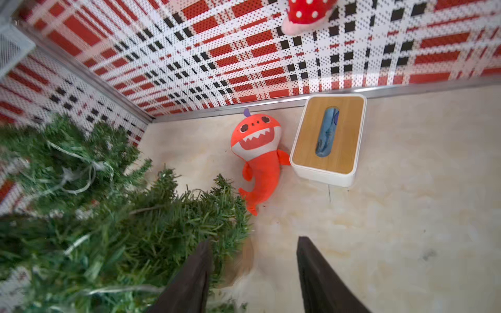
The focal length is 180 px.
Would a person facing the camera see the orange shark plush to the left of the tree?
yes
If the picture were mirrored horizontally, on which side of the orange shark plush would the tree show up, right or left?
right
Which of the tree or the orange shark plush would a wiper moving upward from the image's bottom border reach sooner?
the tree
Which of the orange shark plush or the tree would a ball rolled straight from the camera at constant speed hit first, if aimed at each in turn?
the tree
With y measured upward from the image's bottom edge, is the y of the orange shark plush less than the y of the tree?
no
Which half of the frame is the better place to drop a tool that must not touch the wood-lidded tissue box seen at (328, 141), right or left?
left
